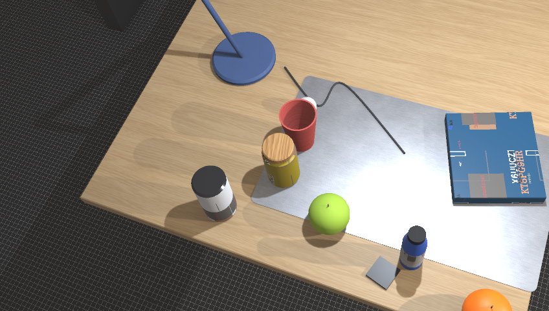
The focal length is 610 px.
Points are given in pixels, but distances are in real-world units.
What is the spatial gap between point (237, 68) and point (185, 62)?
0.438 ft

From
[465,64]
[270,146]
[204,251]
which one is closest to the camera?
[270,146]

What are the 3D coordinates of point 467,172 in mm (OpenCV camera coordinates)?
(369, 33, 1163)

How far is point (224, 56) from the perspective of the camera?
1.38m

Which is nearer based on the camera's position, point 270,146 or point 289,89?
point 270,146

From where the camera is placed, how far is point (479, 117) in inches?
47.96

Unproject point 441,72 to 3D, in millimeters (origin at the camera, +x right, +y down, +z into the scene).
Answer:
(361, -178, 1314)

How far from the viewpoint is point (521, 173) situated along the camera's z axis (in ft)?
3.77

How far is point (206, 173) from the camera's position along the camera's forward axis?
1121 millimetres

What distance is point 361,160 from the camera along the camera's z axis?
4.044 feet

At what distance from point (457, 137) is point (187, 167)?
0.55m

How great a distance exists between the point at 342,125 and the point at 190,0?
4.329 feet

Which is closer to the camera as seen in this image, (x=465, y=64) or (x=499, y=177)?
(x=499, y=177)

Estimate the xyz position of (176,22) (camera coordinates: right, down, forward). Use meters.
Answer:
(-0.376, -0.510, 2.336)

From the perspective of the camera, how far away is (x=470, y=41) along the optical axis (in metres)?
1.34

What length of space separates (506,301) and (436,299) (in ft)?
0.41

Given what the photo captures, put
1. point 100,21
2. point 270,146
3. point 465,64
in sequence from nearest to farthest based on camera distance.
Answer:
point 270,146, point 465,64, point 100,21

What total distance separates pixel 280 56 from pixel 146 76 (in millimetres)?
969

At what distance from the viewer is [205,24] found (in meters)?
1.46

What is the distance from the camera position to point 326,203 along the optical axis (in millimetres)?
1117

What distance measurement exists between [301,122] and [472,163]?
1.140 feet

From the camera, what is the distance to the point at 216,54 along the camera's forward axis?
1388 mm

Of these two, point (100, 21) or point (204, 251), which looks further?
point (100, 21)
